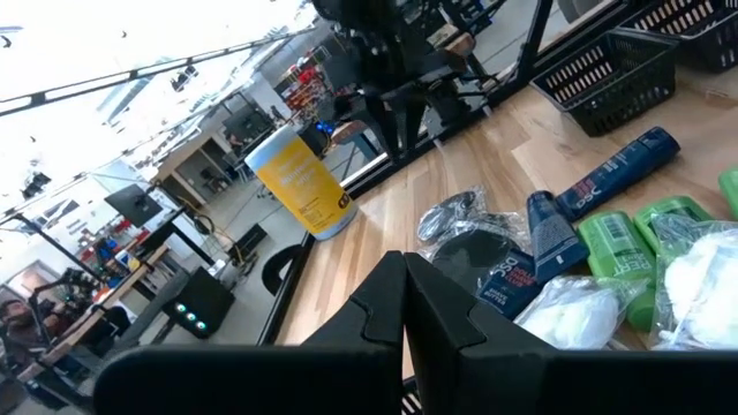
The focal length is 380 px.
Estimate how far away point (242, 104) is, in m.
5.271
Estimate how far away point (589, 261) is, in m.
0.273
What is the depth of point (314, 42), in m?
5.267
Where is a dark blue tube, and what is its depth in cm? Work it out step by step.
Position in the image: (652, 150)
Opposite edges: (609, 160), (626, 187)
Span in the image = √((626 − 609)² + (187 − 160)²) = 32 px
True span ≈ 2.9 cm
Depth = focal length × true span ÷ span in the image = 380 × 2.9 ÷ 32 = 34.4 cm
